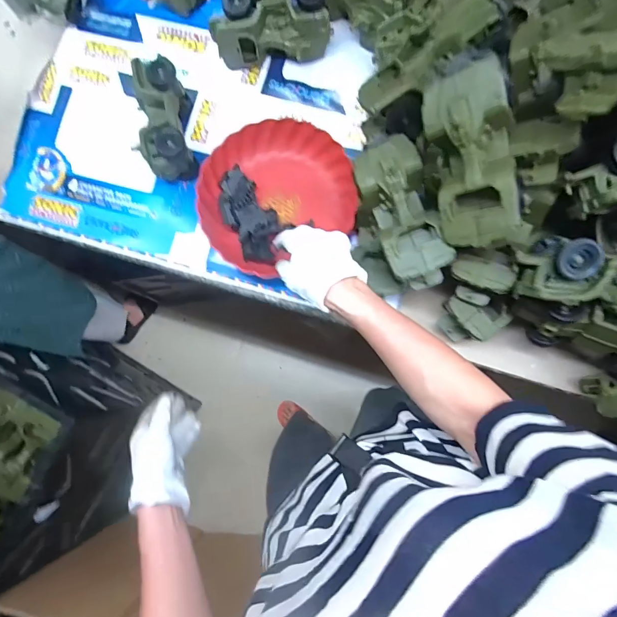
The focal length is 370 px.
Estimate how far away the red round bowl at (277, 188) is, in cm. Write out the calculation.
Edge pixels: (196, 198), (358, 198)
Actual span ≈ 26.3 cm
Span in pixels = 358 - 196 = 162 px
Distance = focal length · actual span / span in pixels = 370 · 26.3 / 162 = 60.1 cm
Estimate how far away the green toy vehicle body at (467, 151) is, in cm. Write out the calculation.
Edge pixels: (466, 65), (495, 246)
Actual span ≈ 20.2 cm
Span in pixels = √((495 - 466)² + (246 - 65)²) = 183 px
Distance = focal length · actual span / span in pixels = 370 · 20.2 / 183 = 40.8 cm
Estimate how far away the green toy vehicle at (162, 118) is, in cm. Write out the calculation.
Edge pixels: (157, 55), (173, 182)
Actual span ≈ 20.6 cm
Span in pixels = √((173 - 157)² + (182 - 55)²) = 128 px
Distance = focal length · actual span / span in pixels = 370 · 20.6 / 128 = 59.5 cm
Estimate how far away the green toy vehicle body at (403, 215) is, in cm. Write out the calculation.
Edge pixels: (368, 144), (421, 288)
Actual span ≈ 19.9 cm
Span in pixels = √((421 - 368)² + (288 - 144)²) = 153 px
Distance = focal length · actual span / span in pixels = 370 · 19.9 / 153 = 48.1 cm
